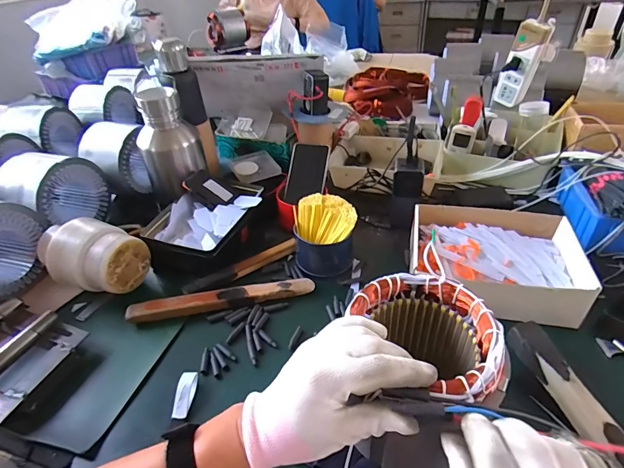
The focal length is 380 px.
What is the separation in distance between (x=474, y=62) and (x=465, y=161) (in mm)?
549

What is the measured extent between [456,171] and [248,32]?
146.4cm

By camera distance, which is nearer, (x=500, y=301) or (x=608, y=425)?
(x=608, y=425)

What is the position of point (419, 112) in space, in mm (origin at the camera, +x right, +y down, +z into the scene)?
(367, -414, 1267)

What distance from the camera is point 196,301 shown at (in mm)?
581

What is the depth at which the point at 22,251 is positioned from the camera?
2.158ft

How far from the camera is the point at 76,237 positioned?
574 millimetres

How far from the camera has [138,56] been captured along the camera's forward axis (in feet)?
4.85

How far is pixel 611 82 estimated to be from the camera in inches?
45.50

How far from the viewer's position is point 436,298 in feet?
1.26

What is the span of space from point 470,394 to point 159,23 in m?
2.75

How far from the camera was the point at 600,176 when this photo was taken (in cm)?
66.0

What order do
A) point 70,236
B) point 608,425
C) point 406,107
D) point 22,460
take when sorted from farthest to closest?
point 406,107 → point 70,236 → point 22,460 → point 608,425

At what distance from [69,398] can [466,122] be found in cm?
84.9

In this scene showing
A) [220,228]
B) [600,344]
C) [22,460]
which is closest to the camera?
[22,460]

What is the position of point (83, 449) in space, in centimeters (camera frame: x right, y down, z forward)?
(-25.4, 24.1, 42.8)

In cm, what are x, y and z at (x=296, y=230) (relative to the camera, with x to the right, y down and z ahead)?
(-2.5, -0.6, 64.3)

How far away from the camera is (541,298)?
0.50 m

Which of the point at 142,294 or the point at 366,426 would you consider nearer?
the point at 366,426

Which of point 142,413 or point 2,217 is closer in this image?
point 142,413

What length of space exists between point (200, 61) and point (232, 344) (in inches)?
24.12

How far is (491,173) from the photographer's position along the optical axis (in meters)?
0.81

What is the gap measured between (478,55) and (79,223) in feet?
3.99
